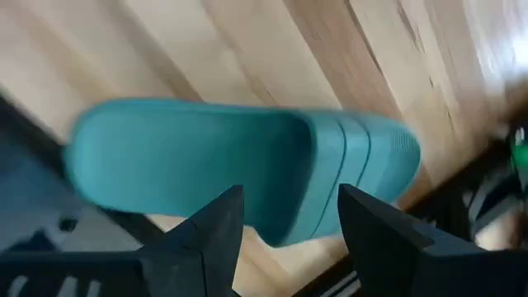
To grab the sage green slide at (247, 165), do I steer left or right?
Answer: Left.
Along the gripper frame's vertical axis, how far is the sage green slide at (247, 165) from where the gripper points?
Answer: Down: 0.028 meters.
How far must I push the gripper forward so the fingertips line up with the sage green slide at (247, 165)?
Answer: 0.092 meters.
